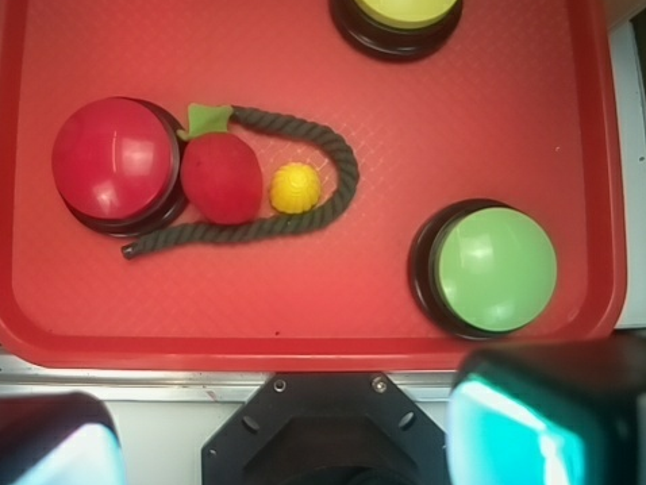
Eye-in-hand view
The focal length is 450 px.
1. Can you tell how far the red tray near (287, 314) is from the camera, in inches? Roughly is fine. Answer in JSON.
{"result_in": 11}
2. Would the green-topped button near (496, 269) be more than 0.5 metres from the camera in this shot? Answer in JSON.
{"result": false}
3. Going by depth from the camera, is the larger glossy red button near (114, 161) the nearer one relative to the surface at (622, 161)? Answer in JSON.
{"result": true}
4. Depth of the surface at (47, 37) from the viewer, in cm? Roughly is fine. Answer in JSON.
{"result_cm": 28}
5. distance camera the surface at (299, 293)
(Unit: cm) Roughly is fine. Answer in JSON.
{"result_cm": 28}
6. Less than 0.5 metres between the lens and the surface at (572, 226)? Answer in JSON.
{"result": true}
